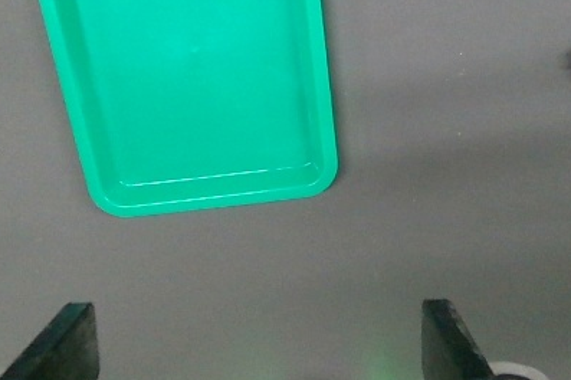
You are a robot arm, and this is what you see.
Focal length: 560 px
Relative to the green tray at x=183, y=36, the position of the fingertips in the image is lower.
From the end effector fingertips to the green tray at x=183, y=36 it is 44 centimeters.
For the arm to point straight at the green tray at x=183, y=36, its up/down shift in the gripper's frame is 12 centimeters up.
